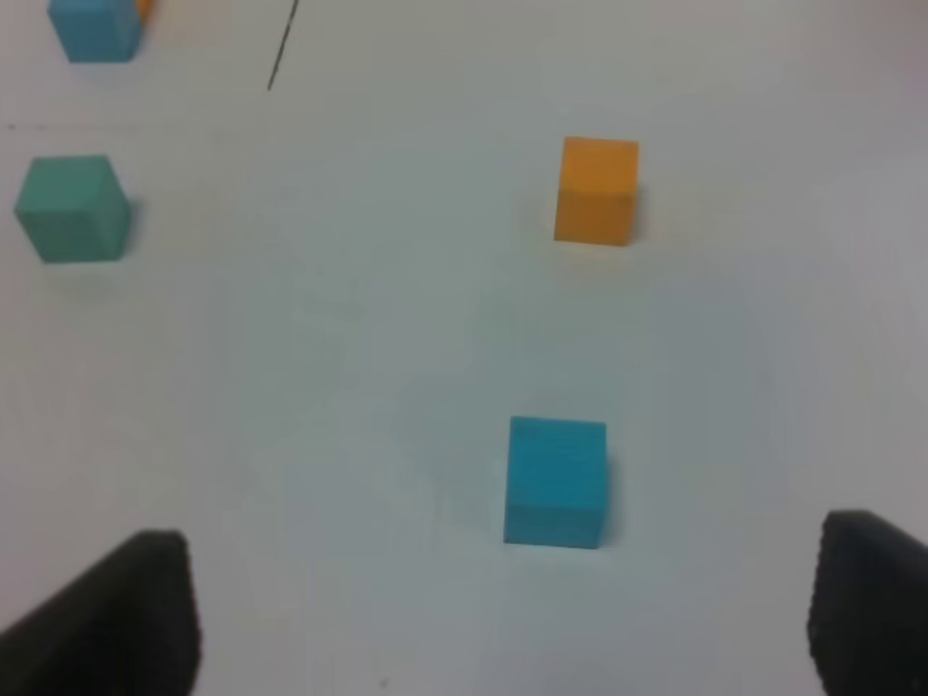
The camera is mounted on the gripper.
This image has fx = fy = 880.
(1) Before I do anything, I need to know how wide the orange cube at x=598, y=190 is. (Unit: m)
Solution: In reality, the orange cube at x=598, y=190 is 0.041m wide.
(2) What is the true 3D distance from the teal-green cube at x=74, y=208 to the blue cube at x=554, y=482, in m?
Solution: A string stretched from the teal-green cube at x=74, y=208 to the blue cube at x=554, y=482 would measure 0.286m.
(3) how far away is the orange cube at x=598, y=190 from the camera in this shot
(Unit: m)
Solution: The depth of the orange cube at x=598, y=190 is 0.462m.
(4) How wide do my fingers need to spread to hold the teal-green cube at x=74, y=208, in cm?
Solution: The width across the teal-green cube at x=74, y=208 works out to 6.1cm.
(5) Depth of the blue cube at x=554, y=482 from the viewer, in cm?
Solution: The estimated depth of the blue cube at x=554, y=482 from the camera is 36.1cm.
